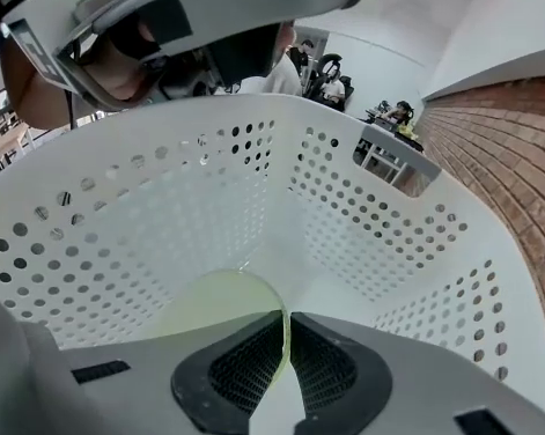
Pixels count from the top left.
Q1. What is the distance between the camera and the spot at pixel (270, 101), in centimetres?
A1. 15.8 centimetres

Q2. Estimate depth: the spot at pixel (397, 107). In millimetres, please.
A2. 1840 millimetres

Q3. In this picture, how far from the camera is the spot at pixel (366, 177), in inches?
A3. 6.4 inches

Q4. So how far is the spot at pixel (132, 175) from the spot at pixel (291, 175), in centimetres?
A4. 17.0 centimetres

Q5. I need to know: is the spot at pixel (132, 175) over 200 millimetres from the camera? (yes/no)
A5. no

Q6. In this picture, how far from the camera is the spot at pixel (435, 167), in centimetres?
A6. 11.9 centimetres

